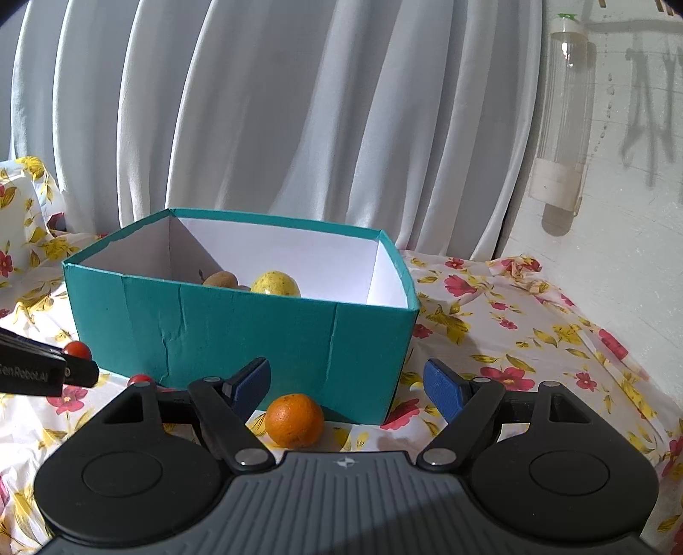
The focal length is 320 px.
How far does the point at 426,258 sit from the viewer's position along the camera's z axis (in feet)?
2.082

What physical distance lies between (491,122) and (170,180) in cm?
64.4

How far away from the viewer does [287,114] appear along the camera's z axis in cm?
49.7

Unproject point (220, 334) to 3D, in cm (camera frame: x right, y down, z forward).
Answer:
(-8.4, 3.1, 20.1)

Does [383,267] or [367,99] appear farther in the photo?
[367,99]

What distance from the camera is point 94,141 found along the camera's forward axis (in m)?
0.433

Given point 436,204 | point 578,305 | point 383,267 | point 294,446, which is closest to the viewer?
point 294,446

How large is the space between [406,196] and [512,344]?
35.0 centimetres

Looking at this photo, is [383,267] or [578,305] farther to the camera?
[578,305]

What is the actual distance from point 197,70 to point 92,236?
0.372 metres

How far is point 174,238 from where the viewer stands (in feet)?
1.245

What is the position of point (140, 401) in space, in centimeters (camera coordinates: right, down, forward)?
(-5.8, 3.2, 7.3)

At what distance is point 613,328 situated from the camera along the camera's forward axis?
396mm

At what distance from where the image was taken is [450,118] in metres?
0.531

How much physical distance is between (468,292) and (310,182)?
343mm

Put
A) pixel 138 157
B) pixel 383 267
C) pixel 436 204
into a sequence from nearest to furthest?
pixel 383 267, pixel 138 157, pixel 436 204

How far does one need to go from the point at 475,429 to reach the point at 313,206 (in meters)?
0.563

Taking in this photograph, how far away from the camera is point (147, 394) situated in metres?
0.073

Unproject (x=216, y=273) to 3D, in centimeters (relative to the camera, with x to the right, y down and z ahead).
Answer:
(-16.1, -1.8, 37.7)

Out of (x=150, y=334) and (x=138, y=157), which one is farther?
(x=138, y=157)

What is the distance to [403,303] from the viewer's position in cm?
25.0

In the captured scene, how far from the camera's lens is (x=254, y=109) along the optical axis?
47.3cm

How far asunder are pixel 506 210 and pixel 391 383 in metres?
0.603
